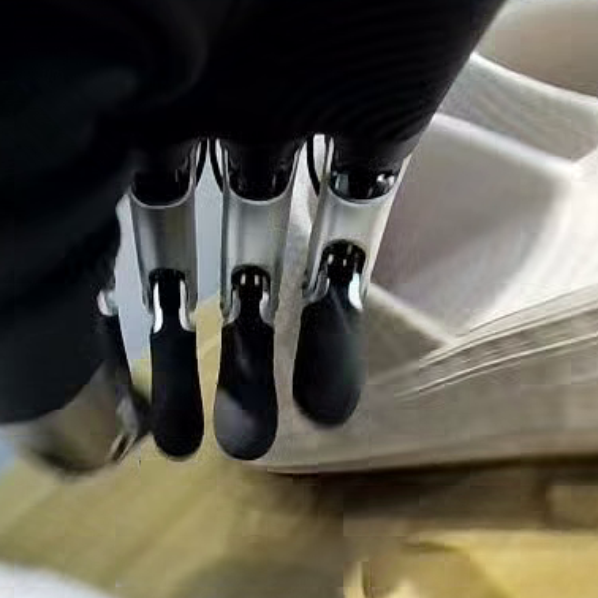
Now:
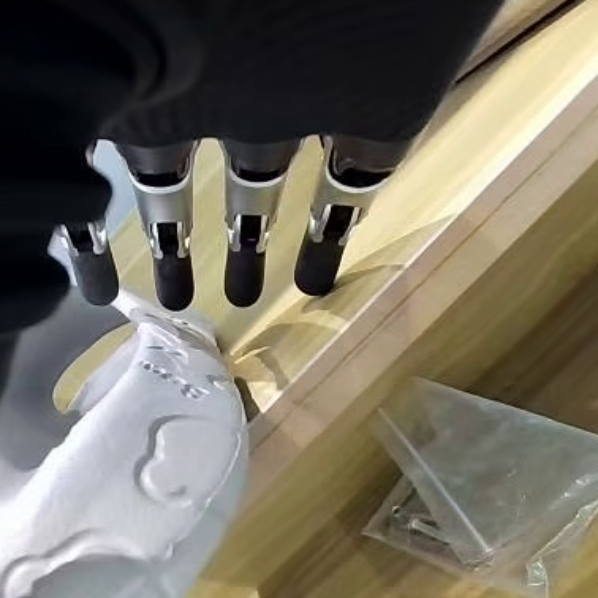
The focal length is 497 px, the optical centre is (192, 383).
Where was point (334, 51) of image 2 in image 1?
on the gripper
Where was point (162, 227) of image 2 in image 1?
moved
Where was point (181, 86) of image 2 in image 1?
on the gripper
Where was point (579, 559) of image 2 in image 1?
out of view
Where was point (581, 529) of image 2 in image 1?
out of view
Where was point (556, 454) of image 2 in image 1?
out of view
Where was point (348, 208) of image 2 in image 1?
on the gripper
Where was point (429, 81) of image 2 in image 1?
on the gripper
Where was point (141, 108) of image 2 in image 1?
on the gripper
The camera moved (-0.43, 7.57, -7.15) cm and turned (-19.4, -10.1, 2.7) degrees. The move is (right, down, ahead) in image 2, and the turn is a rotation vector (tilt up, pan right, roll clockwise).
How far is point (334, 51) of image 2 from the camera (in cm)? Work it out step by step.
In image 1: it moves with the camera, so can't triangulate
Estimated depth ≈ 6.3 cm
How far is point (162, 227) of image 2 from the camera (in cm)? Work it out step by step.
In image 1: it moved, so can't triangulate
Estimated depth ≈ 14.4 cm
